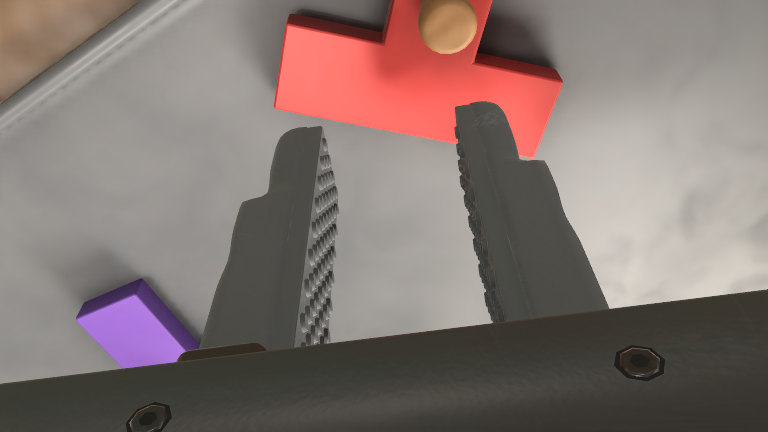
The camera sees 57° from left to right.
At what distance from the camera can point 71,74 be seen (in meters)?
0.202

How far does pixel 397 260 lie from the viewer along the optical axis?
0.257m

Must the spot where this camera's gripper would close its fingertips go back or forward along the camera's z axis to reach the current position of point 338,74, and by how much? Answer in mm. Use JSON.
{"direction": "forward", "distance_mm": 43}

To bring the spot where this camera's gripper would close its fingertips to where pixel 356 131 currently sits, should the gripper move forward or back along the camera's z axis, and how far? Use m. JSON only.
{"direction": "forward", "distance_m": 0.065}

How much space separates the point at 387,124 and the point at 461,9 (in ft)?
0.162

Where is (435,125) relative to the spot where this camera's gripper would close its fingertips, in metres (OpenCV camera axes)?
(0.013, -0.013, 0.053)

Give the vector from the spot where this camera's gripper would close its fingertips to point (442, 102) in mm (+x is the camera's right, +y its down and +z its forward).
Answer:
(15, -20, 48)

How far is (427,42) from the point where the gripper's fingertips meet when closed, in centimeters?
3.6

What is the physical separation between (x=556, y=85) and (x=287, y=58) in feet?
0.262

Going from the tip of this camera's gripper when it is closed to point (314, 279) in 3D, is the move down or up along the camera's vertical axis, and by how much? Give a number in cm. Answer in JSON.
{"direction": "down", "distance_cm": 2.5}

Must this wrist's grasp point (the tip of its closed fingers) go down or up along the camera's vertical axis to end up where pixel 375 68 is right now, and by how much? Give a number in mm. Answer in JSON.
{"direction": "up", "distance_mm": 29}

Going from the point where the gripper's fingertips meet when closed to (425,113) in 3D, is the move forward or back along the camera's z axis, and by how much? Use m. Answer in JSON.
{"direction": "forward", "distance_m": 0.050}

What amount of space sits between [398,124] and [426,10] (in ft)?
0.150

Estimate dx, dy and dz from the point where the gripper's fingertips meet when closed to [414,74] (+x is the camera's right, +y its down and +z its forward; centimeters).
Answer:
(0.7, -2.7, 4.3)

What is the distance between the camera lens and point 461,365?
73 mm

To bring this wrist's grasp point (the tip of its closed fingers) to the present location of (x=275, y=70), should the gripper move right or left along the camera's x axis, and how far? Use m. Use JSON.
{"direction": "left", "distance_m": 0.036}

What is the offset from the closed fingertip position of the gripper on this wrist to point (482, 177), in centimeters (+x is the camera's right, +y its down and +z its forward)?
(1.6, 0.7, -3.4)

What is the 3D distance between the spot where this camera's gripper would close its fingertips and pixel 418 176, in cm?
7.5

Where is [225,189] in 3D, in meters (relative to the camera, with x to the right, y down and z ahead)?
(-0.054, -0.009, 0.239)

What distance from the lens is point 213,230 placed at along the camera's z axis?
24.8cm
